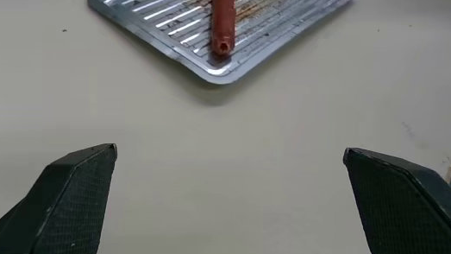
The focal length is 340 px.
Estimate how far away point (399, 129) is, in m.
0.23
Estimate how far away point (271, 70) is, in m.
0.24
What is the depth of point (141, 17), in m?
0.25
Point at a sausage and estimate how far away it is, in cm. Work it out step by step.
Position in the image: (223, 14)
Endpoints: (212, 18), (234, 18)
Apparent span = 234 - 212 = 22 px
True span: about 1.7 cm
Depth = focal length * true span / apparent span = 340 * 1.7 / 22 = 26.3 cm
